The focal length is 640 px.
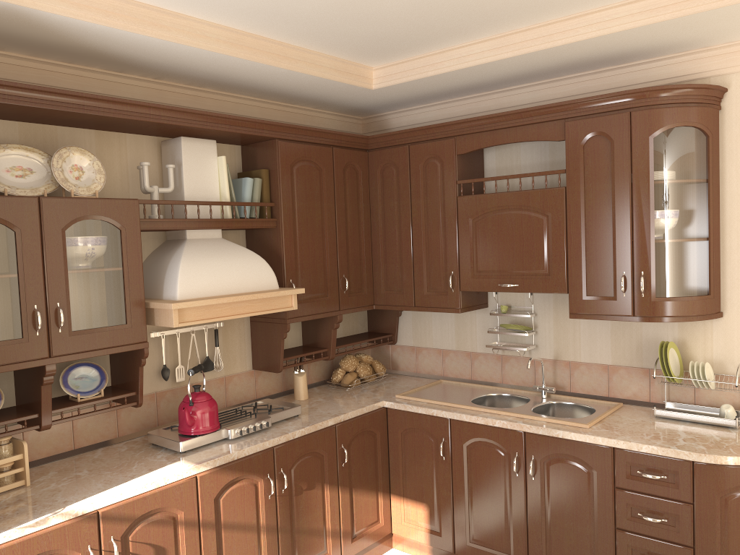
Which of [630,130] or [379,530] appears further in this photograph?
[379,530]

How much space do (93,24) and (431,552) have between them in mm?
2894

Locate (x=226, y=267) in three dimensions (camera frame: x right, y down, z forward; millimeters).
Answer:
(-665, -49, 2969)

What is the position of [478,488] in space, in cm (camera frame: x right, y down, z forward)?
(53, 103, 313)

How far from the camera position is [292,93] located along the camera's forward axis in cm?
341

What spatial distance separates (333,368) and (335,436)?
87cm

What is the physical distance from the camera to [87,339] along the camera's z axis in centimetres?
250

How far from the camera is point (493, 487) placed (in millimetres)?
3075

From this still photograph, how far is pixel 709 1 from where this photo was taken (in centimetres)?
235

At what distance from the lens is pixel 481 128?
10.8 ft

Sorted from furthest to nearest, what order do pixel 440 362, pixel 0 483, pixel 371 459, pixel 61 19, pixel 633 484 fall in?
pixel 440 362 → pixel 371 459 → pixel 633 484 → pixel 0 483 → pixel 61 19

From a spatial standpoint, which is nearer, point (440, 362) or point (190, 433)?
point (190, 433)

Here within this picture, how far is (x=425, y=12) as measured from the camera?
255 centimetres

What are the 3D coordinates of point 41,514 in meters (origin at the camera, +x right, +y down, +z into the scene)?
(-1.10, 0.79, 2.14)

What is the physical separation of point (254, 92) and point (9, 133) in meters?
1.22

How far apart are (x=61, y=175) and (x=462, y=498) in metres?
2.34

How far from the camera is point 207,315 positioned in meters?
2.80

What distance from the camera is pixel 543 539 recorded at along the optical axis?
2.92 m

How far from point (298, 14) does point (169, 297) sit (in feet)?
4.24

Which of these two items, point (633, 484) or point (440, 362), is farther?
point (440, 362)

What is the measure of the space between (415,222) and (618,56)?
1.32m

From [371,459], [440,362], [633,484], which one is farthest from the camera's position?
[440,362]

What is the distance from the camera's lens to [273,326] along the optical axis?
3.38 meters
